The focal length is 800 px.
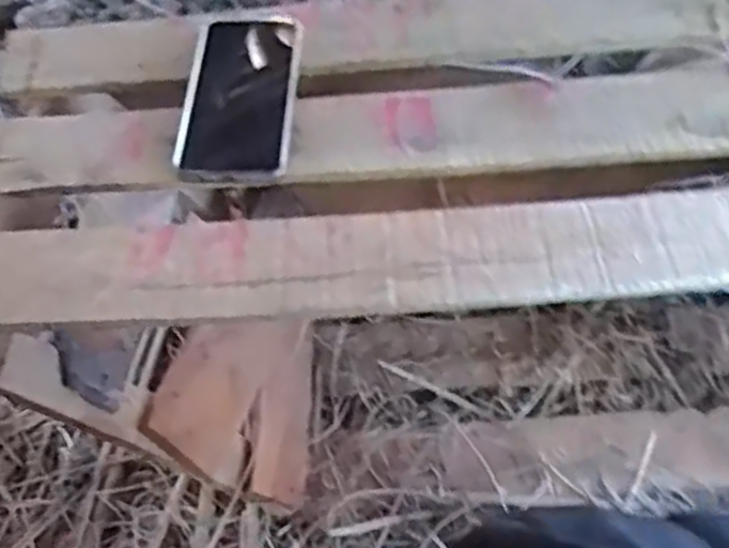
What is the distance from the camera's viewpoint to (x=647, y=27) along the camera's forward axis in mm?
654

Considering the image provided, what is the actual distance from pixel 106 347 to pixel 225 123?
0.621 ft

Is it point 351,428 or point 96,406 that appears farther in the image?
point 351,428

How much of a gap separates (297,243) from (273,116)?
4.40 inches

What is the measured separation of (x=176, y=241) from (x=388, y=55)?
23.3 centimetres

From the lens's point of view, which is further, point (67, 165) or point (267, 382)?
point (267, 382)

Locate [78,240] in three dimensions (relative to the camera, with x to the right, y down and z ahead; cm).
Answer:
(-18.8, -2.2, 52.2)

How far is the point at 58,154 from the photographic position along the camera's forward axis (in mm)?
586

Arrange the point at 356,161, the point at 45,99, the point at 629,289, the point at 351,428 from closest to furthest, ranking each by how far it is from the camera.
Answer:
the point at 629,289 → the point at 356,161 → the point at 45,99 → the point at 351,428

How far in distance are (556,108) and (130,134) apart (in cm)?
31.2

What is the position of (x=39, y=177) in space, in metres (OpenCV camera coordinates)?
(-0.233, -0.068, 0.570)

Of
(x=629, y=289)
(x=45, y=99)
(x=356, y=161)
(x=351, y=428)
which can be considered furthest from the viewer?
(x=351, y=428)

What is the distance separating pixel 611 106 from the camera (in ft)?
1.981

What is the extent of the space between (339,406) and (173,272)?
30.8cm

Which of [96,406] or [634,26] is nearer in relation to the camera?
[96,406]

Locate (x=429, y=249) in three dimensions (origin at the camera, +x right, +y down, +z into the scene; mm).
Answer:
(40, -14, 513)

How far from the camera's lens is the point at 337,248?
0.521 metres

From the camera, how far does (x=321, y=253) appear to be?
1.702ft

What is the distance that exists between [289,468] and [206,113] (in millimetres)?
311

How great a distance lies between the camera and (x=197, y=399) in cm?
63.9

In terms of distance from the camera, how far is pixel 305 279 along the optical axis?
503 mm

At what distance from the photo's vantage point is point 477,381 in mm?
779

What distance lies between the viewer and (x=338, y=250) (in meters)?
0.520
